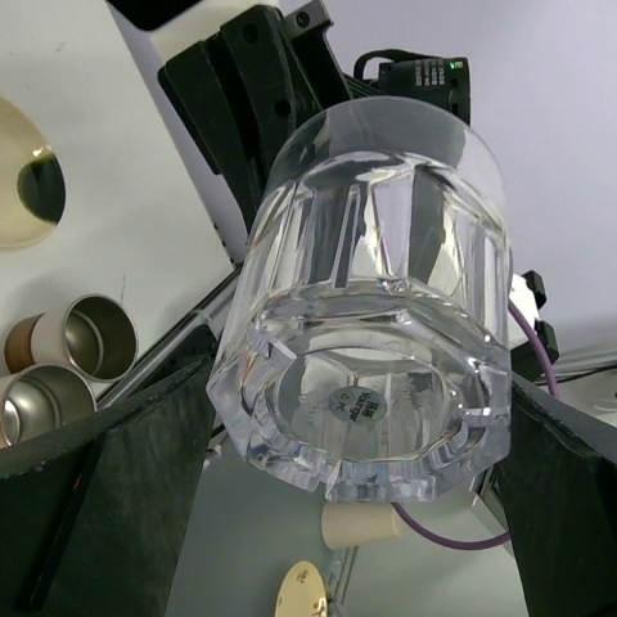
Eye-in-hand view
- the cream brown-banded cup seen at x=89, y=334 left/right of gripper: left
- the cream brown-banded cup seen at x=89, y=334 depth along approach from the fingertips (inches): 7.8
